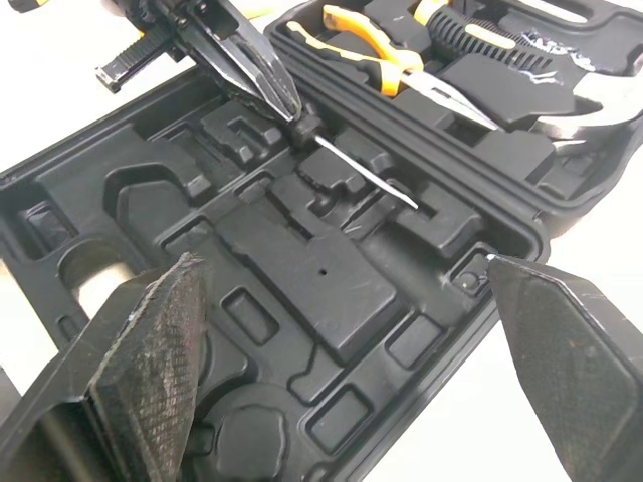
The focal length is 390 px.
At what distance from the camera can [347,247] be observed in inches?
7.34

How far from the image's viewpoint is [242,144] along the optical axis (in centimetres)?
22.6

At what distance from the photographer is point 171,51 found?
22.0 cm

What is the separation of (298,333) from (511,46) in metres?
0.22

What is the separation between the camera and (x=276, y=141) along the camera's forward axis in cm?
23.0

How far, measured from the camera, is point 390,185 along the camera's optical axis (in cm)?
21.7

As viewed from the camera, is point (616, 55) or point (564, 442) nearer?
point (564, 442)

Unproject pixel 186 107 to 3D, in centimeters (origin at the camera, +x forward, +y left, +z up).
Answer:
(25.4, 8.7, 8.6)

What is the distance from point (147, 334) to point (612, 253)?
0.745 feet

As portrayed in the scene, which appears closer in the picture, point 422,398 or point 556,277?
point 556,277

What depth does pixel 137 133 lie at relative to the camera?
239 mm

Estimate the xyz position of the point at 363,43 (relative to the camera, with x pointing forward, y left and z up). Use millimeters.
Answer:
(267, -28, 134)

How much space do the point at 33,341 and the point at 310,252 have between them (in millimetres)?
144

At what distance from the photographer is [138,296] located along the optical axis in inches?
2.71

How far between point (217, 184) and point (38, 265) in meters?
0.09

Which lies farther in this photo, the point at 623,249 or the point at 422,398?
the point at 623,249

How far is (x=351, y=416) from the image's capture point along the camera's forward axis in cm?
16.0
